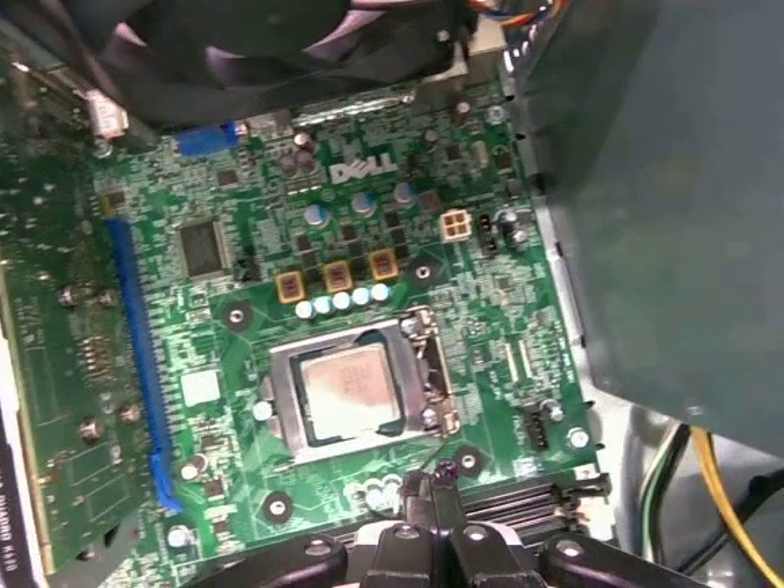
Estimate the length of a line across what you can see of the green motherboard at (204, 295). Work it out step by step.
Actual size ≈ 17.8 cm
Endpoints: (9, 327), (541, 241)
Apparent size = √((541 - 9)² + (327 - 241)²) = 539 px
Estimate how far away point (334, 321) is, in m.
0.21
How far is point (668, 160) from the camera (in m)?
0.13
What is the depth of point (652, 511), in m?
0.20
